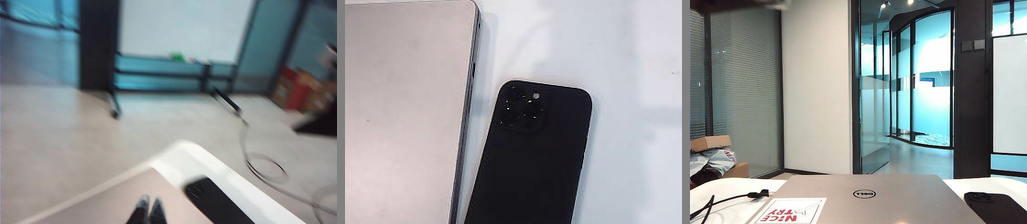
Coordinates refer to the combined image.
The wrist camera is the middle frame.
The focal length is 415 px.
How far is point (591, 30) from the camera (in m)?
0.368
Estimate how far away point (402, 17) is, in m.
0.383
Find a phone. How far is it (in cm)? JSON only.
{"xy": [528, 185], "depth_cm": 31.4}
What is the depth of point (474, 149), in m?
0.348
